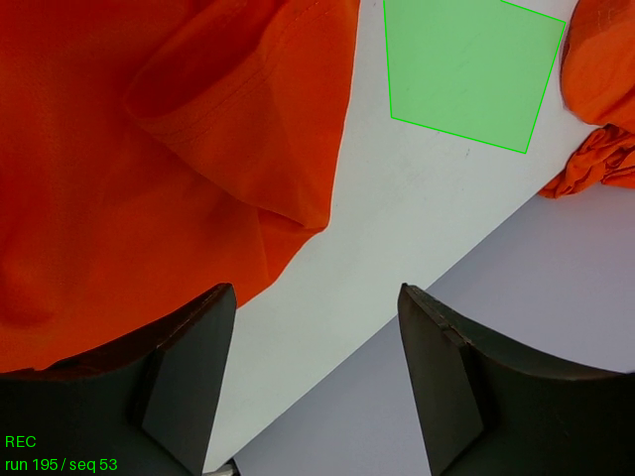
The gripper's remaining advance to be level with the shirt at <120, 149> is 3.8 centimeters.
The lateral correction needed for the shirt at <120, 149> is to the left.
